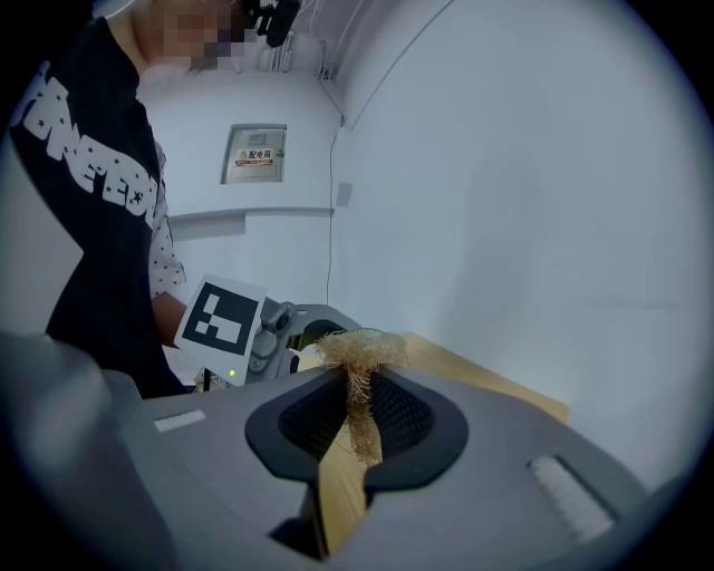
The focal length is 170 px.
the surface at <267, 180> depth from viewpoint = 106.6 centimetres
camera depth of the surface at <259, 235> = 109.7 centimetres
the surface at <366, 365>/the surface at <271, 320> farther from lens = the surface at <271, 320>
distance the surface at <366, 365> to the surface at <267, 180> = 143.6 centimetres
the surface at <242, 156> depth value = 97.3 centimetres
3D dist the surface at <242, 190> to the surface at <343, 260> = 91.5 centimetres
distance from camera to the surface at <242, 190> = 98.7 centimetres
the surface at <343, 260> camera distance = 125.3 centimetres
